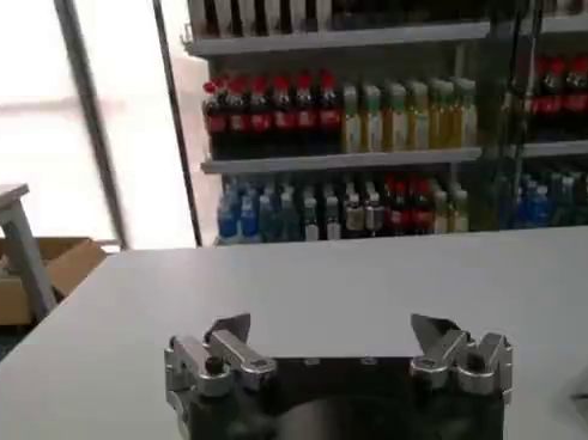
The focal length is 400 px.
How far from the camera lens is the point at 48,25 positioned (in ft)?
5.86

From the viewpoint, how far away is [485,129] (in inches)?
47.12

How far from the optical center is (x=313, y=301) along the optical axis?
0.41 meters

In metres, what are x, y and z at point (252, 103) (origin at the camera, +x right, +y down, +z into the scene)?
(-0.128, -0.358, 1.223)

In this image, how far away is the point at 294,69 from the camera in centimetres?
148.1

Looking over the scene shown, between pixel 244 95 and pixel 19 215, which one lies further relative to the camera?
pixel 244 95

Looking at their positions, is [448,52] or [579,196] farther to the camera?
[448,52]

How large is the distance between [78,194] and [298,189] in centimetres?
131.2

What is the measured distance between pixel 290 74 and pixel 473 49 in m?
0.68

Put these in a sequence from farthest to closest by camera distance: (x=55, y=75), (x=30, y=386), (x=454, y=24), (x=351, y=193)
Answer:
(x=55, y=75) → (x=351, y=193) → (x=454, y=24) → (x=30, y=386)

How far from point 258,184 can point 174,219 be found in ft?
2.64

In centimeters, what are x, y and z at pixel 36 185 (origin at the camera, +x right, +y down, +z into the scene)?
(-133.6, -17.7, 209.3)

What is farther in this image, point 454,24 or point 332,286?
point 454,24

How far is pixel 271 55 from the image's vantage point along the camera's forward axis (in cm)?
146.7

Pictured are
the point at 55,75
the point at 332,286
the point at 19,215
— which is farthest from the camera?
the point at 55,75

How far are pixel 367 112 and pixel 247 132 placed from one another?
0.38 m

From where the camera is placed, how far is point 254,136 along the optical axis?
126.9 cm

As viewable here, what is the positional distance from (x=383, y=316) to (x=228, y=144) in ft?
3.33

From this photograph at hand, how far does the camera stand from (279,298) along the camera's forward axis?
0.42 m

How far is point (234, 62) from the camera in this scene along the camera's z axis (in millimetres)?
1496

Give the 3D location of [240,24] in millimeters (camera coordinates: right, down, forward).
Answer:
(-159, -580, 1181)

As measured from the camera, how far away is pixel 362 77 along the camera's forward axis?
1.50 m

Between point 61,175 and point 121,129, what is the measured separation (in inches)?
16.78
